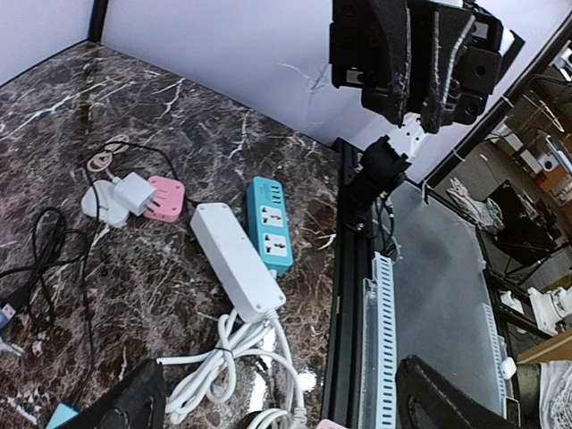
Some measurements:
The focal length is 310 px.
Would packing the plug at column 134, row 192 away shrink the tally of items left of the gripper in the camera's view?
yes
Suppose the picture is rotated 180 degrees. Which side of the gripper would the plug then be on, left or right?
right
If the robot pushed the pink adapter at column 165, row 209 sideways toward the blue charger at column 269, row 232, would it push to the right or left, as seen by the camera?
right
Scanning the image from left to right, would you reach the pink adapter before or after the gripper?
before
